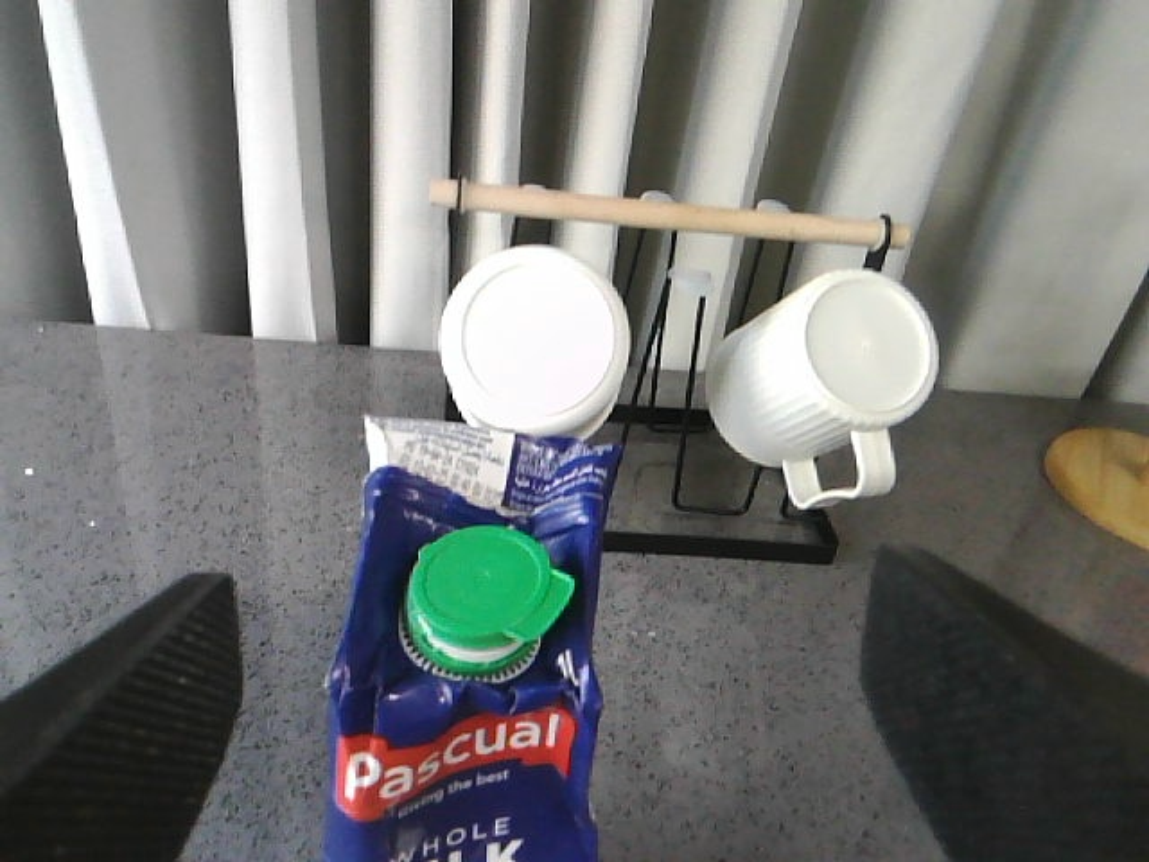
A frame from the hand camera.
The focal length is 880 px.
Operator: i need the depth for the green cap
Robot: Measured from the camera, the green cap is 18.2 centimeters away.
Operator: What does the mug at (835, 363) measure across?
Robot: The width of the mug at (835, 363) is 11.2 centimeters.
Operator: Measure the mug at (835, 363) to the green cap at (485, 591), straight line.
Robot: The distance separating the mug at (835, 363) and the green cap at (485, 591) is roughly 25.7 centimeters.
